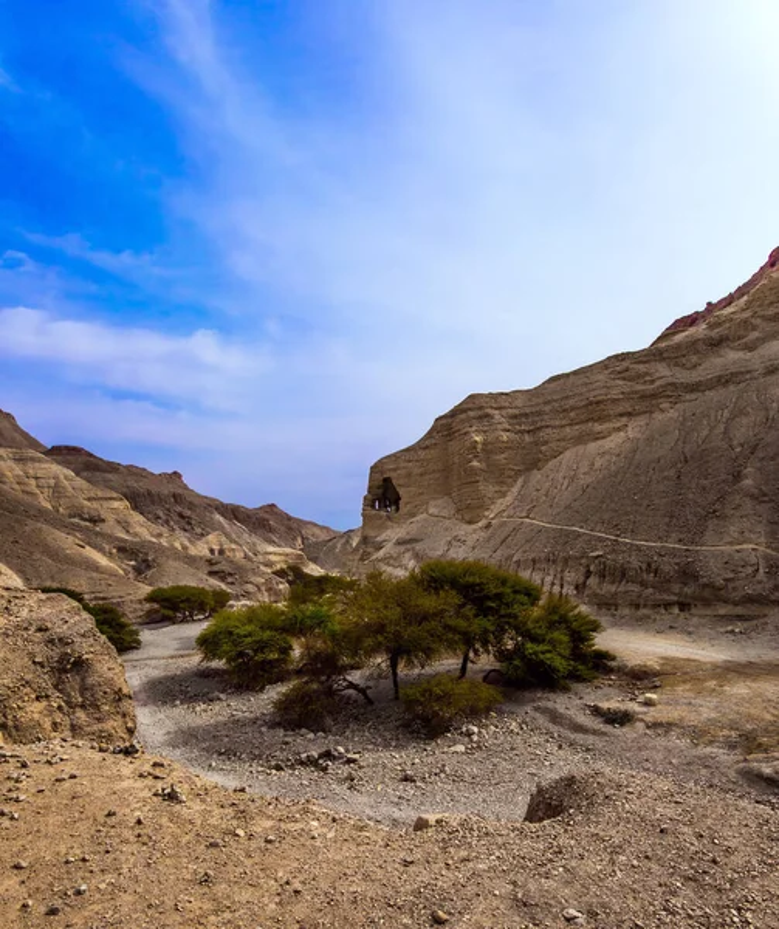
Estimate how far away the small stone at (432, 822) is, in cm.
676.2
